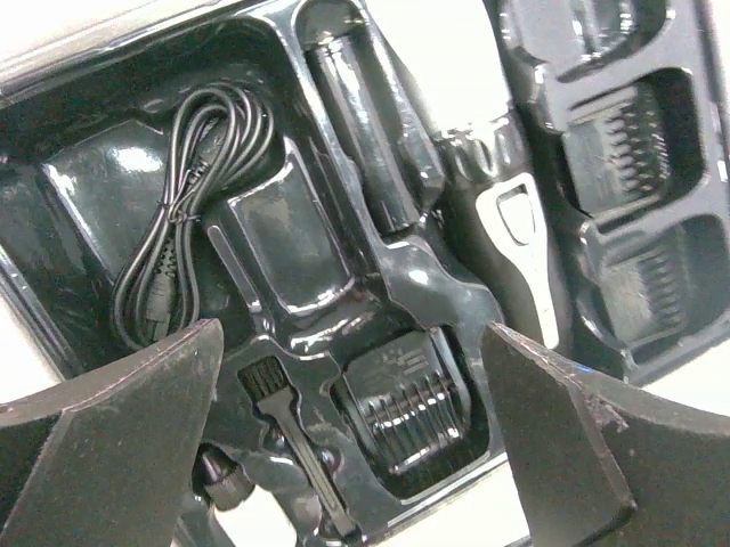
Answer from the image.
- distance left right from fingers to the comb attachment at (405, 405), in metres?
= 0.021 to the right
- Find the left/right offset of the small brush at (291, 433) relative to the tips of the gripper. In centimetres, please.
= 2.2 to the left
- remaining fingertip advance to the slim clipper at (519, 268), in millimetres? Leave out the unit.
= 30
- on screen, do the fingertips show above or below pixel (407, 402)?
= above
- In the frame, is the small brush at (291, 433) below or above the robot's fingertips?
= below
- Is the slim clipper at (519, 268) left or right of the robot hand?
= right
